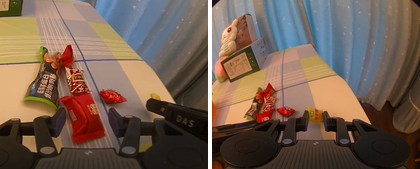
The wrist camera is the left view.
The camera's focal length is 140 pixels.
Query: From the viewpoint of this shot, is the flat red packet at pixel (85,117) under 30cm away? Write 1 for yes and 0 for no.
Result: 1
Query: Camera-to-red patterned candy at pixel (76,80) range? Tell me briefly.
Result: I'd estimate 19.5cm.
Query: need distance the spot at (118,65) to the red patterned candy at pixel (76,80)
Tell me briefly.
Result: 11.7cm
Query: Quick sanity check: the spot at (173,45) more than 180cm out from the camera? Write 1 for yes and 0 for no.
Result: 0
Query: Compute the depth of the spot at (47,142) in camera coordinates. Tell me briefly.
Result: I'd say 6.5cm.
